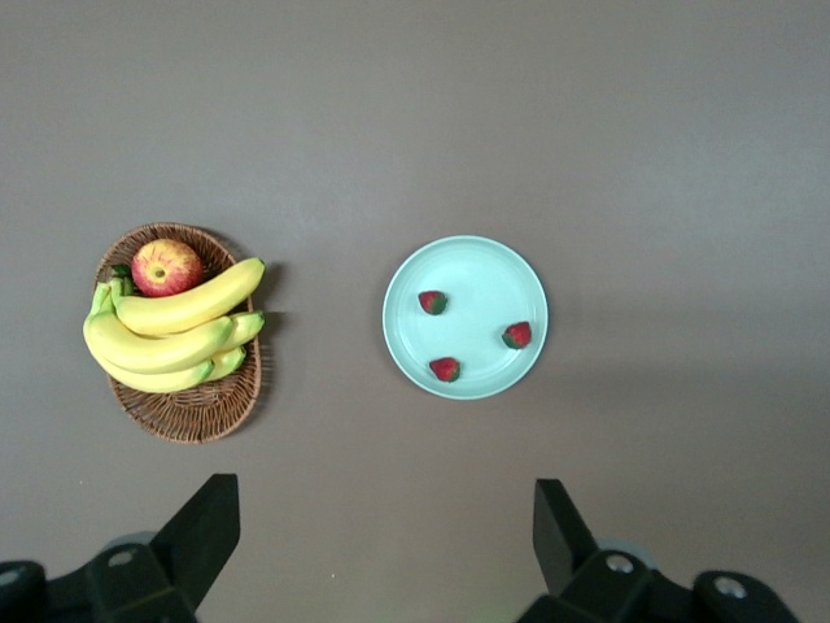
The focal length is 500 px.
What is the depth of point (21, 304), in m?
0.660
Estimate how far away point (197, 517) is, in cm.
12.3
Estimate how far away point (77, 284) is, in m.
0.652
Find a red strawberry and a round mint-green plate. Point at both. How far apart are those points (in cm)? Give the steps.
Red strawberry: pixel (448, 369), depth ≈ 61.3 cm
Round mint-green plate: pixel (494, 291), depth ≈ 61.9 cm
Difference in the image plane ≈ 11.1 cm
Depth difference = 61.9 − 61.3 = 0.6 cm
Total distance = √(difference in the image plane² + depth difference²) = √(11.1² + 0.6²) = 11.1 cm
